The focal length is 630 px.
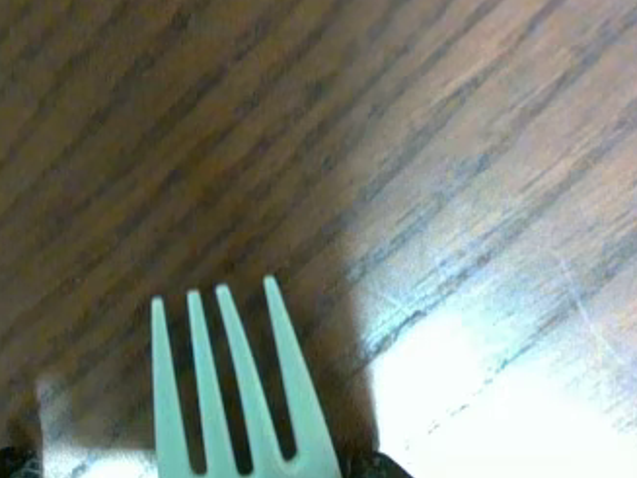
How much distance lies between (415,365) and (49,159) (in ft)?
0.189

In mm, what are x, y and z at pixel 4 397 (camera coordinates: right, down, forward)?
(-45, 23, 84)

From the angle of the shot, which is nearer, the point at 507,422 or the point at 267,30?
the point at 267,30

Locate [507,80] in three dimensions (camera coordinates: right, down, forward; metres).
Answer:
(0.022, -0.019, 0.083)

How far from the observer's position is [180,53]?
0.075 metres

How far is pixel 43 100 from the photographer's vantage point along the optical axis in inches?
2.89

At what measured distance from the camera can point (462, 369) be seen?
0.095m

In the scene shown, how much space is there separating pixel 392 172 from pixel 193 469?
1.93 inches

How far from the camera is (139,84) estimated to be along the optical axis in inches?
2.96

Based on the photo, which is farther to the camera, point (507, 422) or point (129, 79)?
point (507, 422)

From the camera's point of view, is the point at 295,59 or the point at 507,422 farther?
the point at 507,422

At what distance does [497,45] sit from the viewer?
0.082 metres

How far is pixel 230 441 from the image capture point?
0.088 meters

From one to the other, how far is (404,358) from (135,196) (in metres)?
0.044

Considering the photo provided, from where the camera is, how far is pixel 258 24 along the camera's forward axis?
2.99 inches

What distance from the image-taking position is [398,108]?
0.082 m

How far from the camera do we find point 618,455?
10.3 cm

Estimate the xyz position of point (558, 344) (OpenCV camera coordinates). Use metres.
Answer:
(0.033, 0.015, 0.096)

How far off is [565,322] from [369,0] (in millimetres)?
51

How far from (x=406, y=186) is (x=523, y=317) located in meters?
0.026
